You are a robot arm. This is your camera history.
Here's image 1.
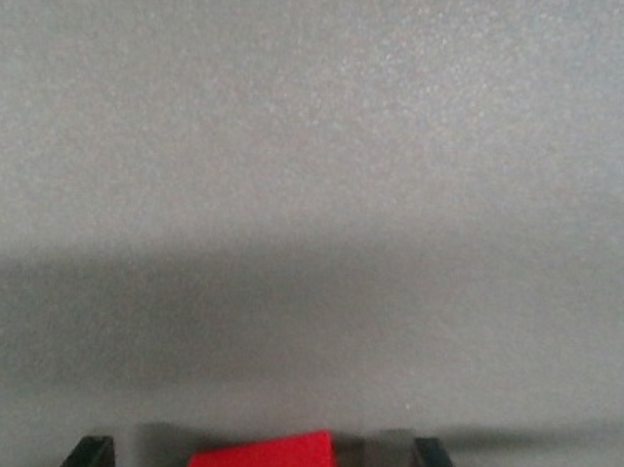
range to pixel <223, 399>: 16.0 cm
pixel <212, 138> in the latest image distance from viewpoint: 15.3 cm
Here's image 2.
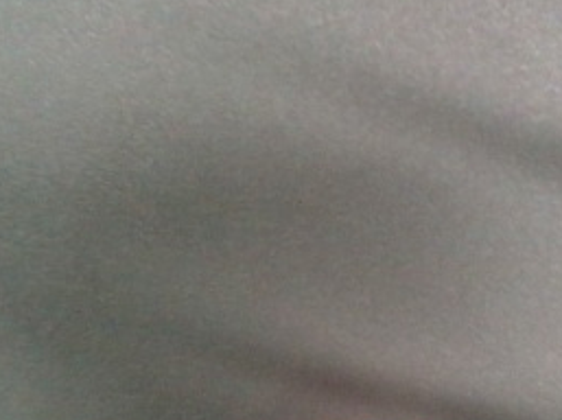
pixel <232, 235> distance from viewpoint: 15.6 cm
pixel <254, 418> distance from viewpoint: 15.8 cm
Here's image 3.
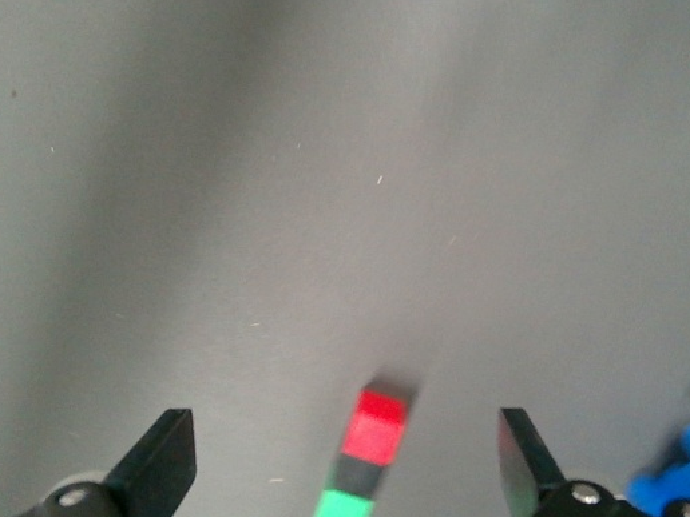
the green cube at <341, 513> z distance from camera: 41.5 cm
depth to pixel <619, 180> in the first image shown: 15.6 cm
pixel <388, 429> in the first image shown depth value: 16.1 cm
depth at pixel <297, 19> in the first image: 15.1 cm
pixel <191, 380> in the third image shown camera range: 42.2 cm
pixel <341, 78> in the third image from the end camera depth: 15.3 cm
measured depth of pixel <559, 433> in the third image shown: 40.5 cm
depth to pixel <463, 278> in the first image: 15.8 cm
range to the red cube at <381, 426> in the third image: 37.9 cm
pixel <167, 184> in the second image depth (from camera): 15.8 cm
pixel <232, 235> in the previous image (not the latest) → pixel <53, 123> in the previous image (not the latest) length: 3.8 cm
